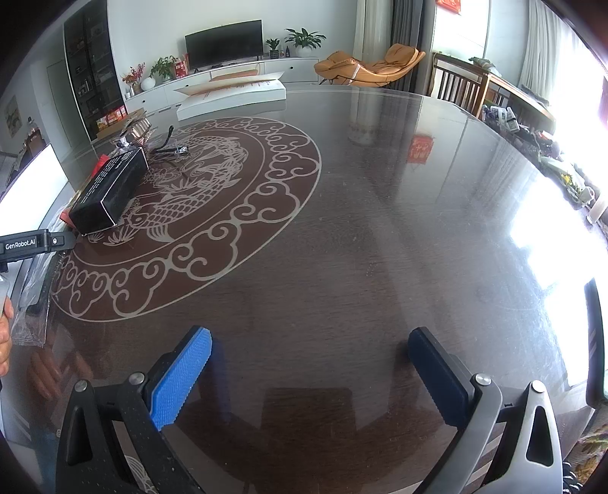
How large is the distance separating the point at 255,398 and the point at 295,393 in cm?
2.1

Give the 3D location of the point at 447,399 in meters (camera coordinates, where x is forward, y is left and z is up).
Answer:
(0.063, -0.052, -0.052)

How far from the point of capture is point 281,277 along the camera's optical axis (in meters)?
0.143

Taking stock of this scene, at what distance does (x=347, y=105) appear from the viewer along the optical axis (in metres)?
0.345

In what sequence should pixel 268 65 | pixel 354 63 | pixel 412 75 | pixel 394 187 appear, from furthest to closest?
pixel 268 65 > pixel 412 75 > pixel 354 63 > pixel 394 187

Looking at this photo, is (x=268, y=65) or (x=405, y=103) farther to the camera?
(x=268, y=65)

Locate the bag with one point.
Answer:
[34, 300]

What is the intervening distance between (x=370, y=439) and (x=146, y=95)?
11.806 feet

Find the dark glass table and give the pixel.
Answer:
(380, 247)

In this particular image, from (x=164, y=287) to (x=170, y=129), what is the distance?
316 millimetres

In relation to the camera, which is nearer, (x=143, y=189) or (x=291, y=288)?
(x=291, y=288)

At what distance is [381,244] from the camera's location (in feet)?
0.517

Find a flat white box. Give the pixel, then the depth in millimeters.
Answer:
[232,95], 336 millimeters

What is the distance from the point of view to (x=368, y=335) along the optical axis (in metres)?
0.120

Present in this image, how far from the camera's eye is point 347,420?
0.094 metres

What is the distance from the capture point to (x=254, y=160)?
0.225 meters

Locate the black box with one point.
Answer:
[110,190]

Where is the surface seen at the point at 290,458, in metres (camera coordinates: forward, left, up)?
(0.082, 0.008, -0.096)

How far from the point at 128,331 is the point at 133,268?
0.053m

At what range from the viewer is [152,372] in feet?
0.218

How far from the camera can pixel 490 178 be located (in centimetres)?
22.6
